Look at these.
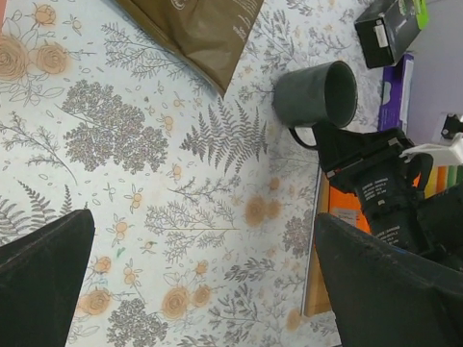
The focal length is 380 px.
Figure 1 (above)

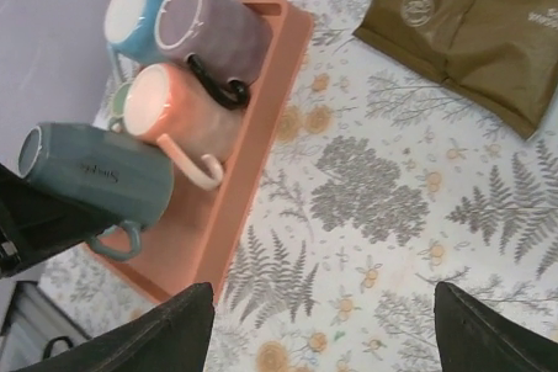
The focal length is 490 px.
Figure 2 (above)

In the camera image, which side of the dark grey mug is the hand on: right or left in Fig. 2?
right
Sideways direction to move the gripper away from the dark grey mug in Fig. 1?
left
